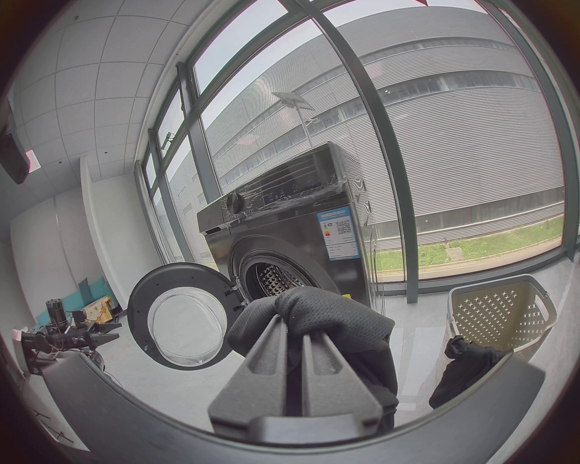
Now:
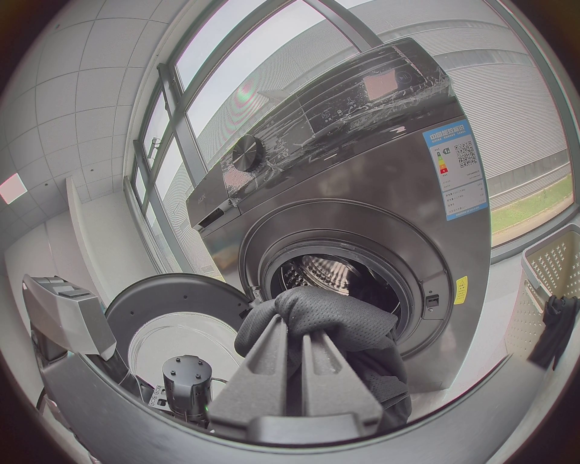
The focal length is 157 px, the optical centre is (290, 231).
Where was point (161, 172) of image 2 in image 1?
[172, 162]
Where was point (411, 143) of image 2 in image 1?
[310, 218]
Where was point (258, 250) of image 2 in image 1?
[239, 255]
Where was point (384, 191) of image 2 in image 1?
[296, 239]
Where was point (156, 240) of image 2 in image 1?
[161, 223]
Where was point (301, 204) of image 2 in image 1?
[260, 236]
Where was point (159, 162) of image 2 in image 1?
[171, 154]
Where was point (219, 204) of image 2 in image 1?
[218, 224]
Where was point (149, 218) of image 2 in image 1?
[155, 200]
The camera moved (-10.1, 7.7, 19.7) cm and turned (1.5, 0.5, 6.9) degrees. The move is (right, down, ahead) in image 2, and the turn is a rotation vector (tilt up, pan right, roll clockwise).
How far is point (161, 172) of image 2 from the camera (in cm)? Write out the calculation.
Same point in image 1: (172, 162)
Lens distortion: too large to triangulate
Depth by eye ≈ 175.2 cm
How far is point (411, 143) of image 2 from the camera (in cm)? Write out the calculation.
Same point in image 1: (310, 218)
Lens distortion: too large to triangulate
Depth by eye ≈ 13.6 cm
